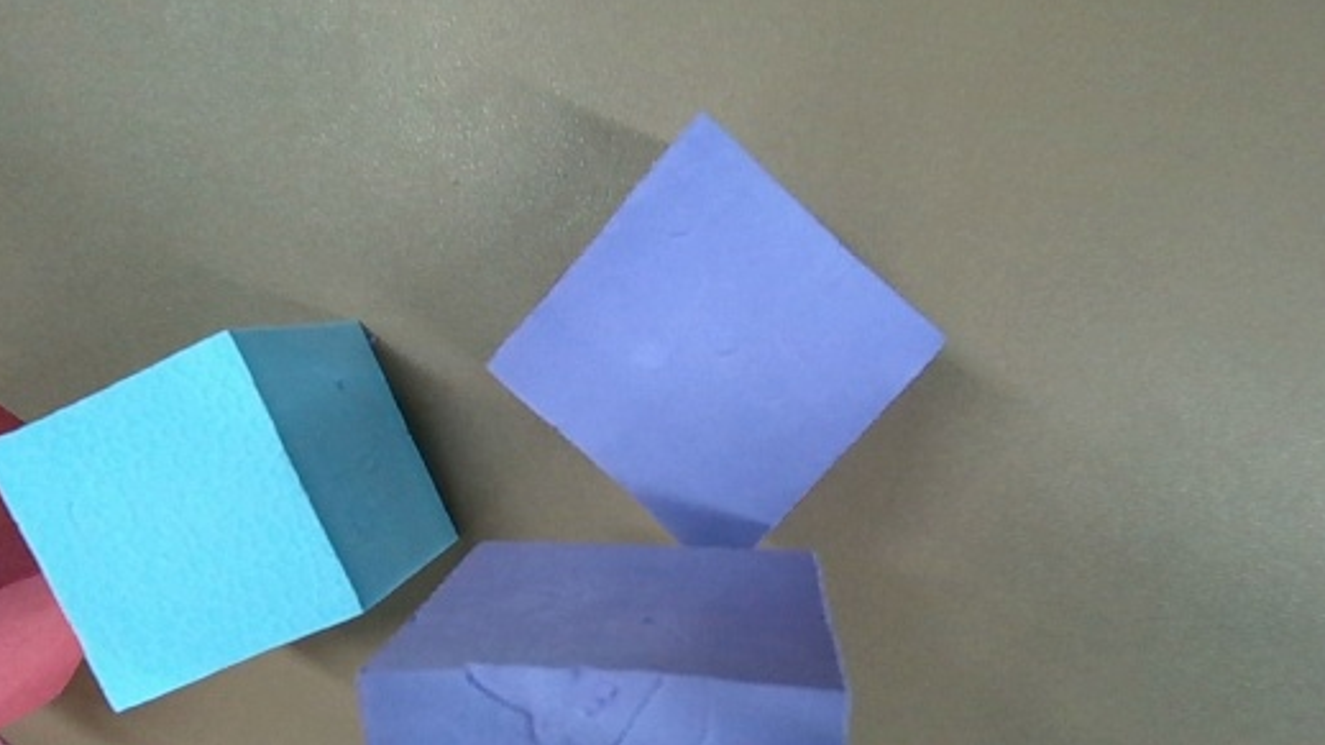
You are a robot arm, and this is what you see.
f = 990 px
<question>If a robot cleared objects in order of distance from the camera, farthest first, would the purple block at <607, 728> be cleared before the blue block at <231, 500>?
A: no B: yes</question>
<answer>A</answer>
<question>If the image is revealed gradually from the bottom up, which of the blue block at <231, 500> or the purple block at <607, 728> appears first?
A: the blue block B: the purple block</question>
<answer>B</answer>
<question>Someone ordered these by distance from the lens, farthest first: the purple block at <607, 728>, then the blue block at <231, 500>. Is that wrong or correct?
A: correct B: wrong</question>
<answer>B</answer>
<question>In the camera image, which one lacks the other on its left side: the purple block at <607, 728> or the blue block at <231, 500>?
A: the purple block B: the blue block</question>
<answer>B</answer>
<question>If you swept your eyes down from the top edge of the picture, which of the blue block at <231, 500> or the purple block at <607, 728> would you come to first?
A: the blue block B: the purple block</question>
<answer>A</answer>
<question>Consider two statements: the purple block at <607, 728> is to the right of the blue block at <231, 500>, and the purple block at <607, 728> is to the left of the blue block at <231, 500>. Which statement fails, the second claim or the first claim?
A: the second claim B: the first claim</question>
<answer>A</answer>
